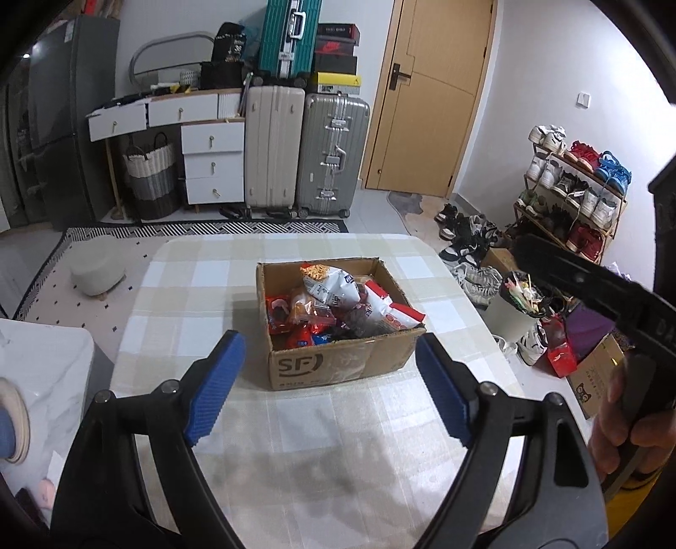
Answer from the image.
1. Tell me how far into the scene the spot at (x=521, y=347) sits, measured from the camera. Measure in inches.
37.9 inches
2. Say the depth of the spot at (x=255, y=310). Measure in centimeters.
43.9 centimeters
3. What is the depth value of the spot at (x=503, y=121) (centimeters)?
156.9 centimeters
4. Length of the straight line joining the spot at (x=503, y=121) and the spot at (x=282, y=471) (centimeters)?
246.8 centimeters
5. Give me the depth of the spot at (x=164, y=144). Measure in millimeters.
1196 millimeters
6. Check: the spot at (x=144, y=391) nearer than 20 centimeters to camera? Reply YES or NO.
NO
